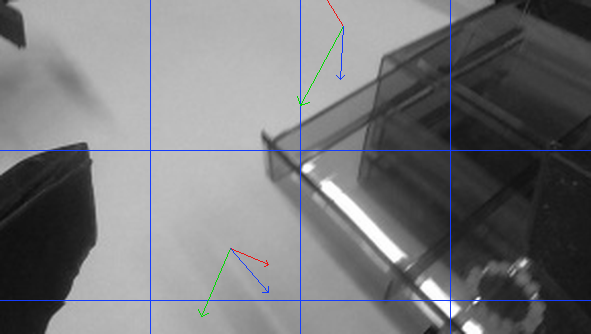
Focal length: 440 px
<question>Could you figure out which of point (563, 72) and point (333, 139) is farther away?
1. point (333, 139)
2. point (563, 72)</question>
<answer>2. point (563, 72)</answer>
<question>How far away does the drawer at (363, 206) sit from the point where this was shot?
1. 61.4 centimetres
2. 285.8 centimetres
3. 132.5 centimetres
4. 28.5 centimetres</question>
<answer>4. 28.5 centimetres</answer>
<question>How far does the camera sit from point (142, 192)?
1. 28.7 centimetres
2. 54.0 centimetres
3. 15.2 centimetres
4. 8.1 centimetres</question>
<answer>1. 28.7 centimetres</answer>
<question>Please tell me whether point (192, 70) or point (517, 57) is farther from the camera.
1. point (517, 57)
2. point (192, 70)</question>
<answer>2. point (192, 70)</answer>
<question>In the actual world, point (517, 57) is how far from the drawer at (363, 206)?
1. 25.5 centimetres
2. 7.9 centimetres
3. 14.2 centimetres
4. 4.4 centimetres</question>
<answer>3. 14.2 centimetres</answer>
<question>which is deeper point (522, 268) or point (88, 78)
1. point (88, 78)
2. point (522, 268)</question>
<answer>1. point (88, 78)</answer>
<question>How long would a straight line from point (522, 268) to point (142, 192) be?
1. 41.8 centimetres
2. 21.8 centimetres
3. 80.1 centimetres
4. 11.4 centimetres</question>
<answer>2. 21.8 centimetres</answer>
